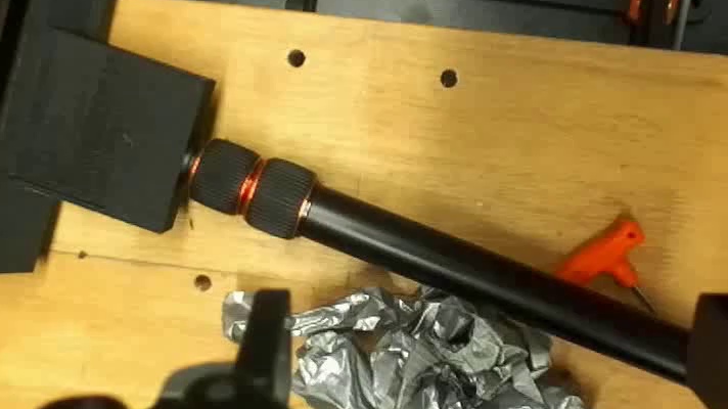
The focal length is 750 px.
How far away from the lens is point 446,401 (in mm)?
360

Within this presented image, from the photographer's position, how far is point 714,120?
384 millimetres

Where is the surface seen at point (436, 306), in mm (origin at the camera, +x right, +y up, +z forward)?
(37, -53, 386)

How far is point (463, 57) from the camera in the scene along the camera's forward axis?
1.282 feet

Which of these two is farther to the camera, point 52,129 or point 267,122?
point 267,122

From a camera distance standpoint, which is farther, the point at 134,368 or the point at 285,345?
the point at 134,368

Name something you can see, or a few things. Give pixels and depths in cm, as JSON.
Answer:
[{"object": "black tube", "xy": [464, 269], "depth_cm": 36.2}]

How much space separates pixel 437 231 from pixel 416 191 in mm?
35

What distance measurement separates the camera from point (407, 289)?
1.321 ft

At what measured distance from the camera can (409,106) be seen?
39.5cm

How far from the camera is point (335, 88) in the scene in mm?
397

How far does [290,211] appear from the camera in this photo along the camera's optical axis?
1.168 ft

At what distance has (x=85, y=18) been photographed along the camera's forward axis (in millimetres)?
378

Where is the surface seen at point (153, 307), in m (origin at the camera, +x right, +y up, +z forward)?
(-0.117, -0.057, 0.415)

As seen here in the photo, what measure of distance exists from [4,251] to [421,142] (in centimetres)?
22.4

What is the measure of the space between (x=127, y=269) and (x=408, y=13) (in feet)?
0.836

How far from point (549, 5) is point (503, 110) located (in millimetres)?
150

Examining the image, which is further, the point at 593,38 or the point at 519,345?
the point at 593,38
